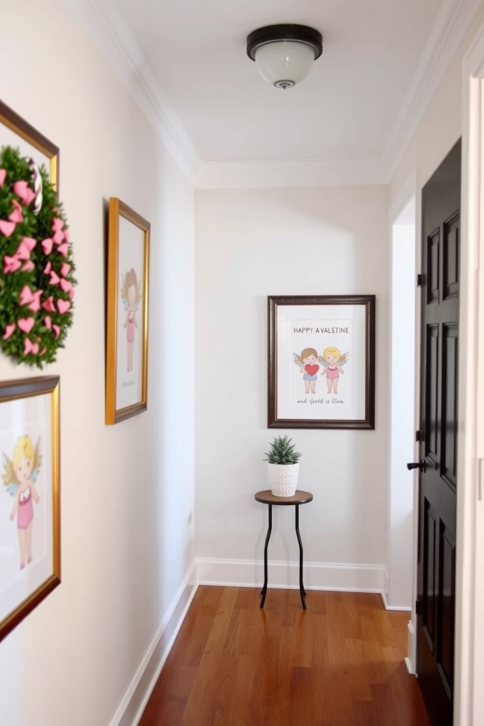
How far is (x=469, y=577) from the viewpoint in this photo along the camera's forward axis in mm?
1799

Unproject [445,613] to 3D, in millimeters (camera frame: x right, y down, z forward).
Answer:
(703, 862, 2148)

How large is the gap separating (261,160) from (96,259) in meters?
1.97

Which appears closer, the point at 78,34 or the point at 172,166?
the point at 78,34

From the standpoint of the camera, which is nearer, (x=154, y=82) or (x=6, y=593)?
(x=6, y=593)

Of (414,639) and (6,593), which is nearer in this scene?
(6,593)

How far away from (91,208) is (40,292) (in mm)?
626

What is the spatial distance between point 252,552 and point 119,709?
67.0 inches

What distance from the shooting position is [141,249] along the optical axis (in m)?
2.43

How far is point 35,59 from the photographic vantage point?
1520 mm

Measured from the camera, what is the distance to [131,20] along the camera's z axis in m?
2.06

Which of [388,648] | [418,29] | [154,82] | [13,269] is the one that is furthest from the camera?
[388,648]

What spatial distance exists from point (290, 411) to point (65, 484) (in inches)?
85.8

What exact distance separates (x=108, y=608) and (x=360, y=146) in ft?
8.73

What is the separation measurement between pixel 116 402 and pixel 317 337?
6.14ft

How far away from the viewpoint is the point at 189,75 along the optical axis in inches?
98.0

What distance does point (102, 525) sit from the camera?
2.06 metres

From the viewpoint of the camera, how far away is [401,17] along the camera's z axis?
6.70ft

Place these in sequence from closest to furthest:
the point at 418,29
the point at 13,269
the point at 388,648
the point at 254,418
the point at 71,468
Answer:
1. the point at 13,269
2. the point at 71,468
3. the point at 418,29
4. the point at 388,648
5. the point at 254,418

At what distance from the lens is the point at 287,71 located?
2.21 metres

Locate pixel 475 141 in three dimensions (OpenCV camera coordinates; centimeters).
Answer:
(66, -62, 175)

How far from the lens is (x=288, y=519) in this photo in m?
3.81

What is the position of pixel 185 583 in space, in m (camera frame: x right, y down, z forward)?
(-0.32, 1.24, 3.49)
